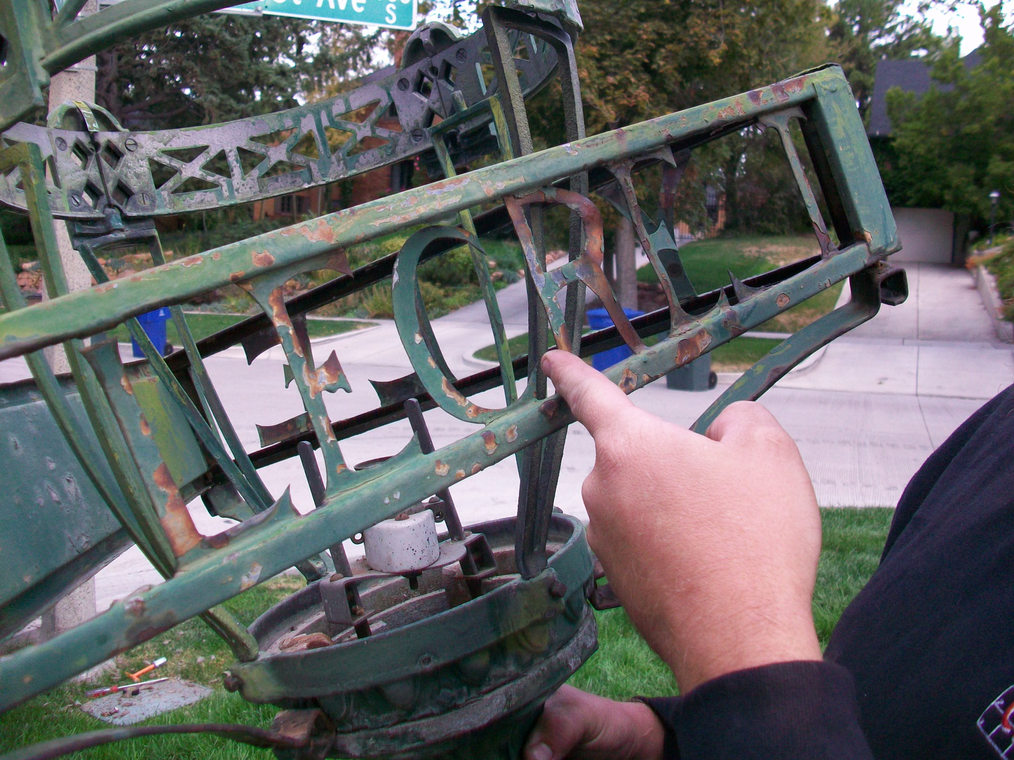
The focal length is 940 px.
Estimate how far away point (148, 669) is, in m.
3.835
